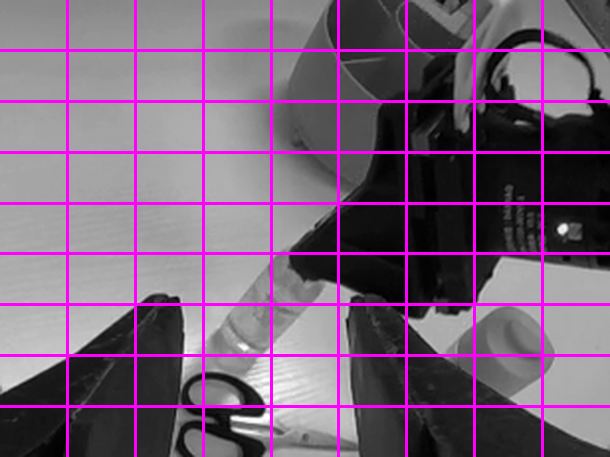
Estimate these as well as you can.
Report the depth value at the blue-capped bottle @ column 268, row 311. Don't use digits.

four hundred twenty-five millimetres

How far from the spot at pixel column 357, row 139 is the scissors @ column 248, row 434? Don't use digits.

two hundred seventeen millimetres

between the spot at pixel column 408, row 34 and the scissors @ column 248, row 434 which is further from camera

the spot at pixel column 408, row 34

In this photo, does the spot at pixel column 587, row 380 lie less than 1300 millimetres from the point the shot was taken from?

yes

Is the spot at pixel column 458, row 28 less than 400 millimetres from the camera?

yes

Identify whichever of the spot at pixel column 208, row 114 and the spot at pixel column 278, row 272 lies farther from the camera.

the spot at pixel column 208, row 114

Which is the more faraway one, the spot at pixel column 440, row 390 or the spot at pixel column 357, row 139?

the spot at pixel column 357, row 139

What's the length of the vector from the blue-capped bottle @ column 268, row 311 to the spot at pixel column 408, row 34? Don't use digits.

two hundred sixty-six millimetres

